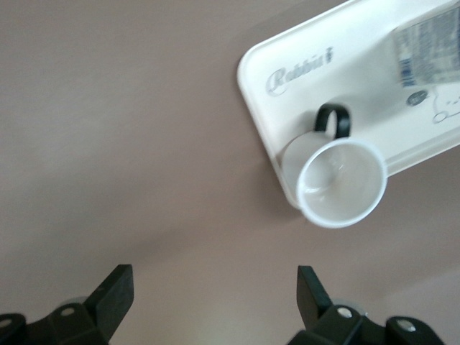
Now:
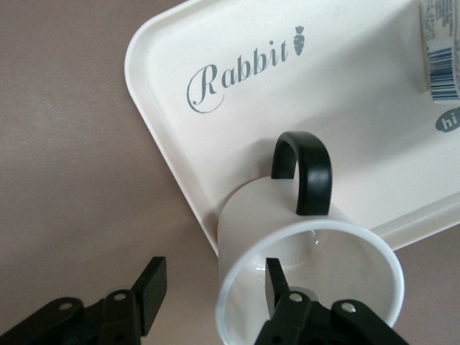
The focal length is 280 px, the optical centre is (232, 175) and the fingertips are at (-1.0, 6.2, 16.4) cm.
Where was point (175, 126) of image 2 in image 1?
[259, 103]
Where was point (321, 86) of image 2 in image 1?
[341, 79]
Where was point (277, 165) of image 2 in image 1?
[317, 123]
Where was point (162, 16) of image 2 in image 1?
[259, 45]
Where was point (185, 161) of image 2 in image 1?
[265, 123]
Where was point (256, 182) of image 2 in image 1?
[304, 134]
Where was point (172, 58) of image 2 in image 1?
[261, 66]
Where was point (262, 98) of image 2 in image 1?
[308, 87]
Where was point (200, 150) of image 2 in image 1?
[272, 117]
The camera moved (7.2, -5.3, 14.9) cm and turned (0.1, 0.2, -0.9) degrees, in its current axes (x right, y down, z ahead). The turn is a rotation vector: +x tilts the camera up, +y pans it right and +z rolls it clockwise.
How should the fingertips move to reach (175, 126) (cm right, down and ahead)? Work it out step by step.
Match in image 1: (259, 103)
Lens distortion: small
Corrected for the turn = (259, 103) rotated by (-0.1, -0.2, 0.9) degrees = (259, 104)
Parallax in x = 259 - 175 = 84 px
Pixels from centre = 259 - 232 = 27 px
Depth = (focal length * move right - pixels from centre * move ahead) / parallax = (280 * 7.2 - 27 * 14.9) / 84 = (2016 - 402.3) / 84 = 1613.7 / 84 = 19.2 cm
Right of the camera = (x - centre x) * depth / focal length = (175 - 232) * 19.2 / 280 = -3.9 cm
Down from the camera = (y - centre y) * depth / focal length = (126 - 175) * 19.2 / 280 = -3.4 cm
From the fingertips = (right, down, depth) - fingertips = (-3.9, -3.4, 19.2) - (-1.0, 6.2, 16.4) = (-2.9, -9.6, 2.8) cm
Would the fingertips close on that exact spot? no
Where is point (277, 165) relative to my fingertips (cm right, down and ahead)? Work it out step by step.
Match in image 1: (317, 123)
Lens distortion: small
Corrected for the turn = (317, 123) rotated by (-0.1, -0.2, 0.9) degrees = (317, 125)
Parallax in x = 317 - 277 = 40 px
Pixels from centre = 317 - 232 = 85 px
Depth = (focal length * move right - pixels from centre * move ahead) / parallax = (280 * 7.2 - 85 * 14.9) / 40 = (2016 - 1266.5) / 40 = 749.5 / 40 = 18.7 cm
Right of the camera = (x - centre x) * depth / focal length = (277 - 232) * 18.7 / 280 = 3.0 cm
Down from the camera = (y - centre y) * depth / focal length = (165 - 175) * 18.7 / 280 = -0.7 cm
From the fingertips = (right, down, depth) - fingertips = (3.0, -0.7, 18.7) - (-1.0, 6.2, 16.4) = (4.0, -6.9, 2.3) cm
Would the fingertips close on that exact spot? no
